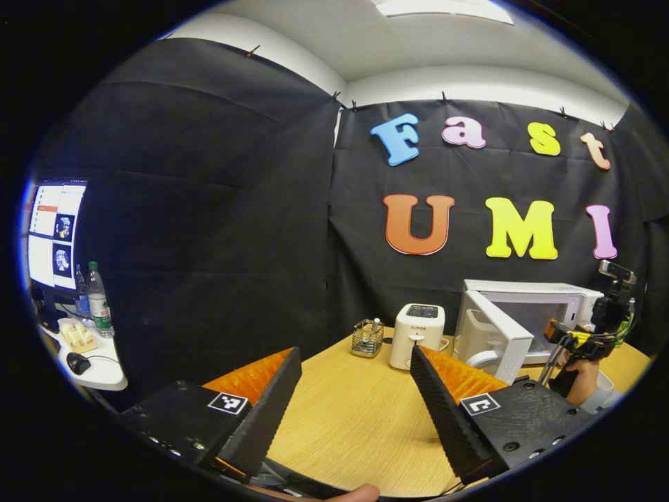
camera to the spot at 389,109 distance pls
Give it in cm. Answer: 98.9 centimetres.
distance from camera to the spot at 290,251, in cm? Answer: 87.3 centimetres.
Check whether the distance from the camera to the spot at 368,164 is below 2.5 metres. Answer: Yes.
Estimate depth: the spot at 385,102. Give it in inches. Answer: 40.4 inches.
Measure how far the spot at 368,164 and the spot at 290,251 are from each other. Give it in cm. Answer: 60.2 centimetres.
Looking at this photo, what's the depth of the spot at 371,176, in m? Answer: 0.989 metres.
